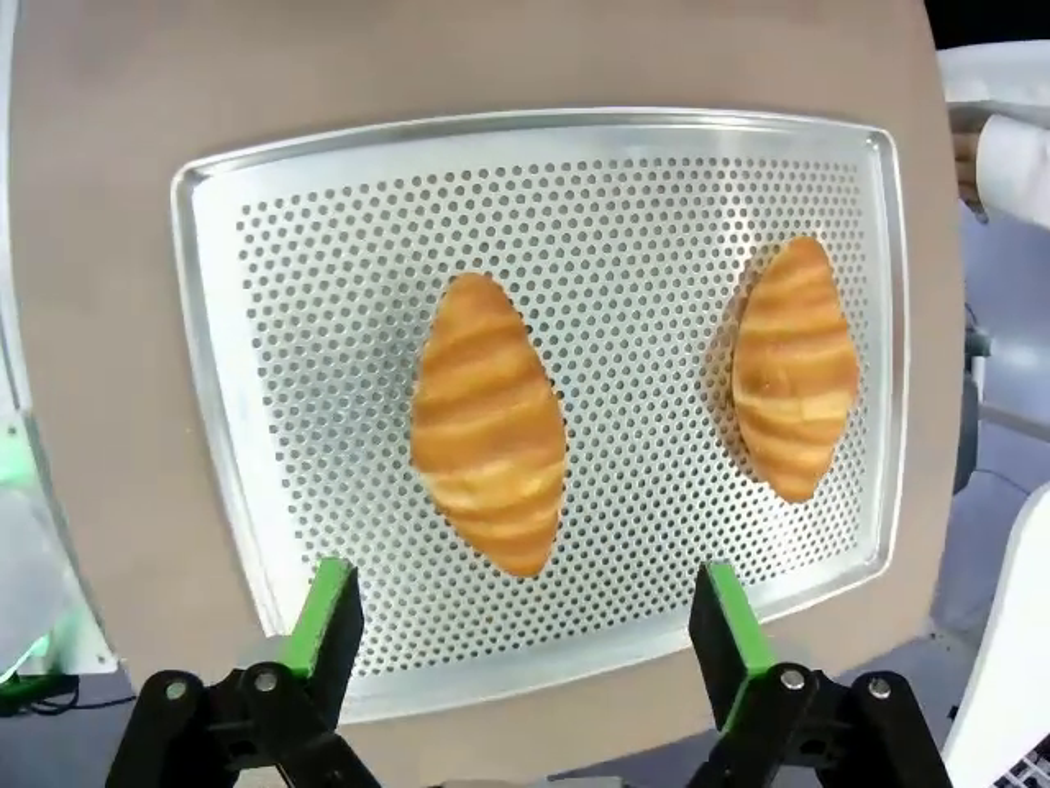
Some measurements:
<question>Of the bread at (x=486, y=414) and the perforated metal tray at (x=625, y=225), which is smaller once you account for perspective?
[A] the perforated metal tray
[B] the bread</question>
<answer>[B] the bread</answer>
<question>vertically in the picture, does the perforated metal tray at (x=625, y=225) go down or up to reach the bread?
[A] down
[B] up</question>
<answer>[A] down</answer>
